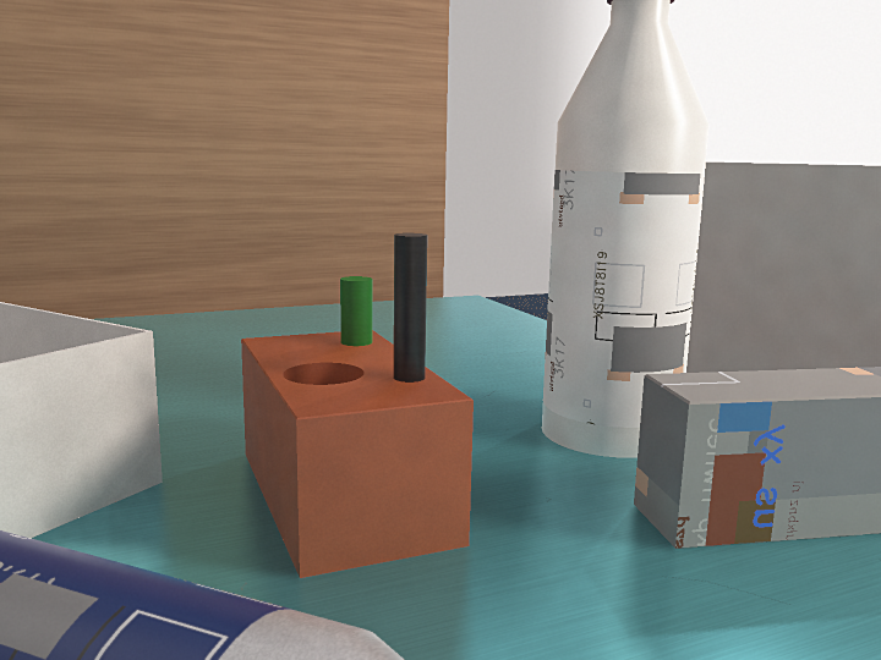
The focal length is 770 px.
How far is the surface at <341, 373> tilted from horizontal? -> About 90 degrees.
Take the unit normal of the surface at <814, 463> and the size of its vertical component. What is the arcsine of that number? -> About 0 degrees.
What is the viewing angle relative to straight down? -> About 77 degrees.
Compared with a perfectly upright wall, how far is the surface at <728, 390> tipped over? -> About 90 degrees.
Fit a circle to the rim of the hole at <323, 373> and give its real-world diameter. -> About 3 cm.
